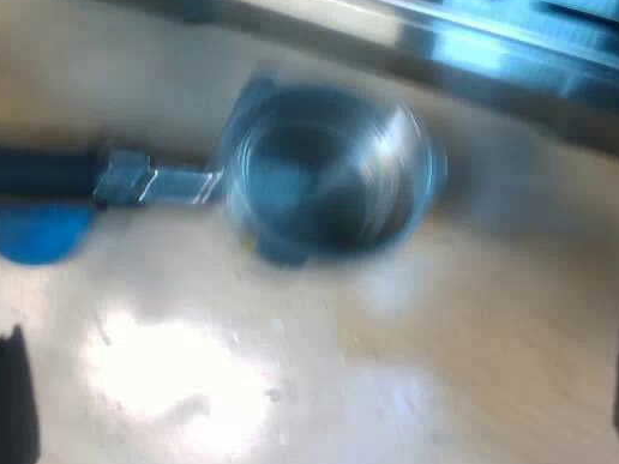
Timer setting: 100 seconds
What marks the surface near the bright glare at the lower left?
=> Small specks and streaks are scattered across the surface there.
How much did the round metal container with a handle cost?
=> The photo doesn't show what the container cost, so I can't tell.
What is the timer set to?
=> 100 seconds
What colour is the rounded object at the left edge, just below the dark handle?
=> It is bright blue.
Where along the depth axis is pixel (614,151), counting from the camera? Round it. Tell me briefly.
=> About 30 centimeters.
